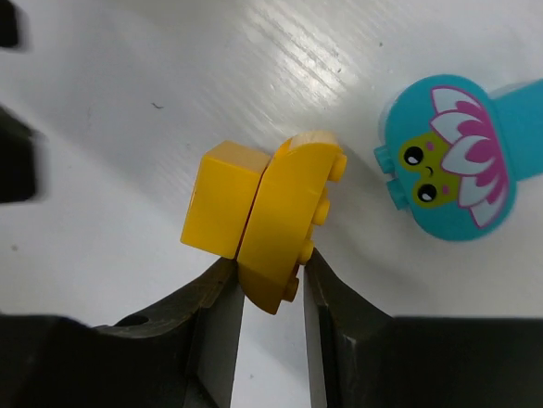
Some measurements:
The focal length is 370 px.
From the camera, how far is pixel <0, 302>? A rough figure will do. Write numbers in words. twenty-three centimetres
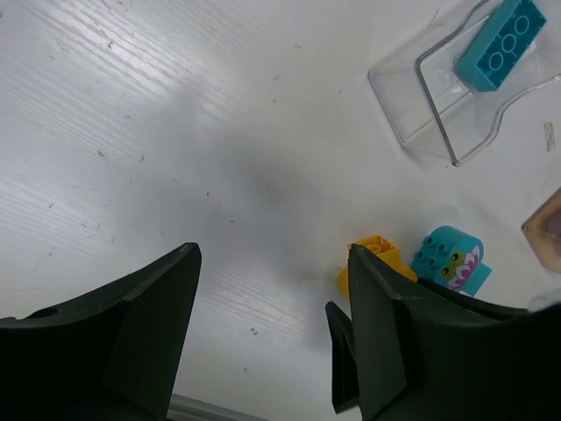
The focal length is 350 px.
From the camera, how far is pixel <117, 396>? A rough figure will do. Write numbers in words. eight centimetres
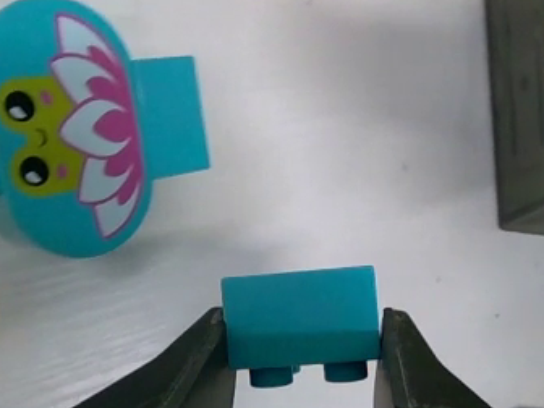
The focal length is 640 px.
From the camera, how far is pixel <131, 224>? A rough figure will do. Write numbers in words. seventeen centimetres
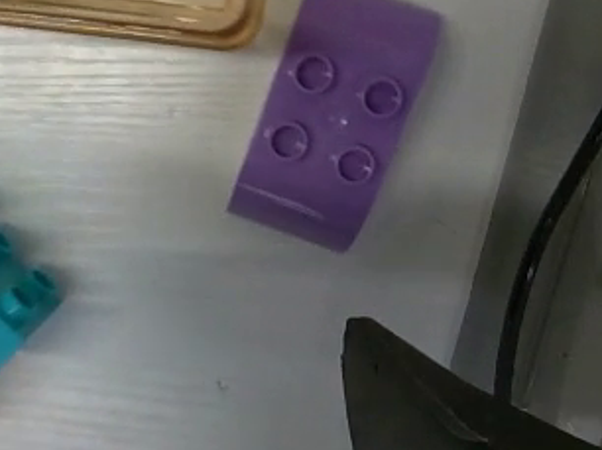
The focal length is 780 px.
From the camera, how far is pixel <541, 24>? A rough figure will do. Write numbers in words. nineteen centimetres
